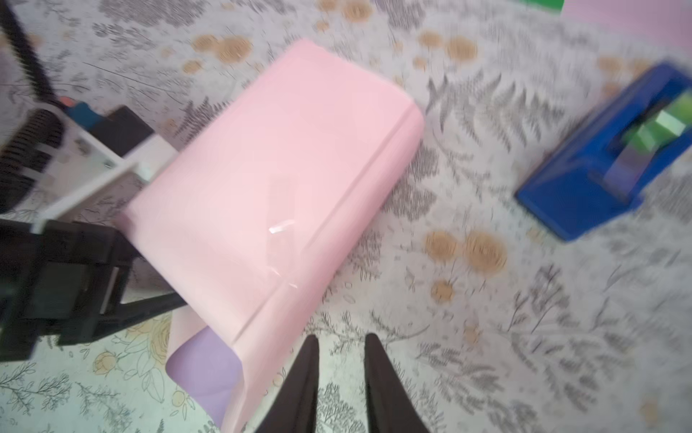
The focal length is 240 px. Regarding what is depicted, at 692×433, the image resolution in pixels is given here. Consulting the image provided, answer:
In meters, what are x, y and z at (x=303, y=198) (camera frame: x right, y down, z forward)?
(-0.026, -0.007, 0.166)

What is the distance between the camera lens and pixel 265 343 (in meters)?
0.15

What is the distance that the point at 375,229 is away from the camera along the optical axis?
0.24 meters

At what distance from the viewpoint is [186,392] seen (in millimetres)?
198

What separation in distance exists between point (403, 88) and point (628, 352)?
0.31 m

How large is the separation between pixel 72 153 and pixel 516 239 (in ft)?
1.19

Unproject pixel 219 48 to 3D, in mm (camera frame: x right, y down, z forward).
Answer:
(-160, -198, 317)

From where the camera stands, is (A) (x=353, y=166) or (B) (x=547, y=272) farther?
(B) (x=547, y=272)

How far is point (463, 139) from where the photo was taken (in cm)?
26.7

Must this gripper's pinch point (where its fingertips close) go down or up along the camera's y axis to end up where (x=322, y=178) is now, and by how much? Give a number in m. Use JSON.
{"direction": "up", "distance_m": 0.072}

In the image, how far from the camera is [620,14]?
321mm

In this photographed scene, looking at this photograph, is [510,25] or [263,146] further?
[510,25]

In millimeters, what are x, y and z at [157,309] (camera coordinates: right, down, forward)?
(-136, 68, 178)

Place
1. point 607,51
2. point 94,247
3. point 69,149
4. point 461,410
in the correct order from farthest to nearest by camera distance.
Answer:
point 607,51, point 461,410, point 69,149, point 94,247

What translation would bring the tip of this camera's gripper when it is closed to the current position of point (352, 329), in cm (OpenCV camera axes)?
(1.0, 4.6, 11.6)

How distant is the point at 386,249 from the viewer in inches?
9.12

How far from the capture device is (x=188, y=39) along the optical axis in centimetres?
32.3

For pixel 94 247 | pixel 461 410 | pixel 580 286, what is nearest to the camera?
pixel 94 247

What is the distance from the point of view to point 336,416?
0.628 ft

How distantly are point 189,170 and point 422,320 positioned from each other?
0.22 meters

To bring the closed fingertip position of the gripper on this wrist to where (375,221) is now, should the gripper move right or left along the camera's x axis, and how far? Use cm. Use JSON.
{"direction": "right", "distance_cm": 3.3}

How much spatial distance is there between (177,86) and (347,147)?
26.0cm

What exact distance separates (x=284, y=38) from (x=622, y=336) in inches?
18.05

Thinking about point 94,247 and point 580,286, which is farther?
point 580,286

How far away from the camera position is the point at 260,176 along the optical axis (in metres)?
0.17

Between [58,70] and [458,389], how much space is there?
56.2cm

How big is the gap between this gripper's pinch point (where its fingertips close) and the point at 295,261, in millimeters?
70
